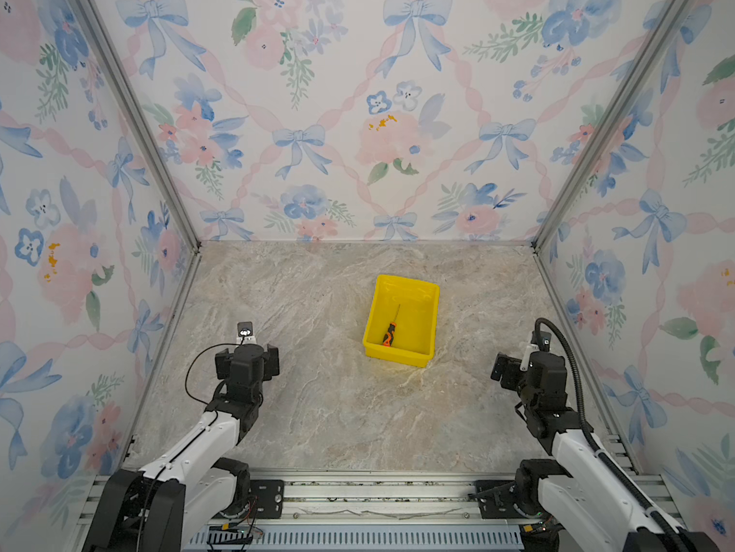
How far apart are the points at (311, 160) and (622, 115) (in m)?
0.791
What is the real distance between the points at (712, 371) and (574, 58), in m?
0.710
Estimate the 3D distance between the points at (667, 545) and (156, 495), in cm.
59.0
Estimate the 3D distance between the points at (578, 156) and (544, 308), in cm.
43.3
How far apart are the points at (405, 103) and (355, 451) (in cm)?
84.9
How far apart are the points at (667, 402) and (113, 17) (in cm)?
142.6
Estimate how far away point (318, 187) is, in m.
1.099
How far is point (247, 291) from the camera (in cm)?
110.5
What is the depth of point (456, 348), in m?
0.983
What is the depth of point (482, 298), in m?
1.088
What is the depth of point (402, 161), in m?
1.034
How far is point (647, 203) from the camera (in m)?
0.819
